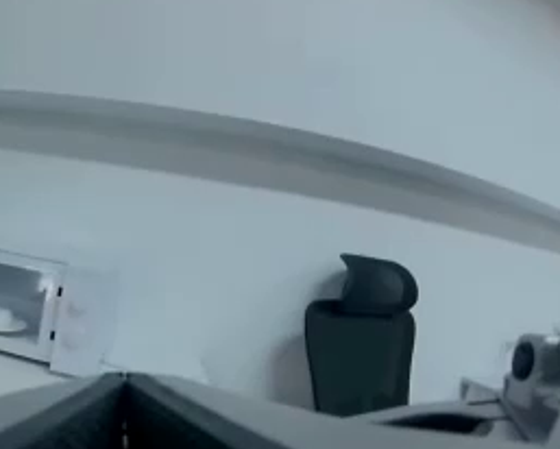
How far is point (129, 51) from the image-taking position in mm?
798

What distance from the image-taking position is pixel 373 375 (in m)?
1.042

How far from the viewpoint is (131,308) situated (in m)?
0.898

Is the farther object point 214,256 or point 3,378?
point 214,256

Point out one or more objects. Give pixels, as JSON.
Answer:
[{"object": "microwave", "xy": [5, 301]}]

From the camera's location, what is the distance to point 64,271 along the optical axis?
59.2cm

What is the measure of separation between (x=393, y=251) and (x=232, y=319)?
61.7 centimetres

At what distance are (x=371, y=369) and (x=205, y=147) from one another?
85.8 centimetres

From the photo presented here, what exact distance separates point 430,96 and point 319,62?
428 mm

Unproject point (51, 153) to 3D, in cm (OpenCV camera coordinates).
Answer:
(-68.9, -22.8, 83.2)

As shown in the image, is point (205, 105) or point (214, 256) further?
point (214, 256)

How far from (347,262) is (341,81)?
0.540 metres

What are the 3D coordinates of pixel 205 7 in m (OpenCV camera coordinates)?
(-0.176, -0.665, 0.892)

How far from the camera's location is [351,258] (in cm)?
106.0

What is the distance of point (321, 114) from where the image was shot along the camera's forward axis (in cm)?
99.0

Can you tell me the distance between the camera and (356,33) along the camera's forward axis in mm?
1073

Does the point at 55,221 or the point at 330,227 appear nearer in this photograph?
the point at 55,221

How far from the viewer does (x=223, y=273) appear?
39.80 inches
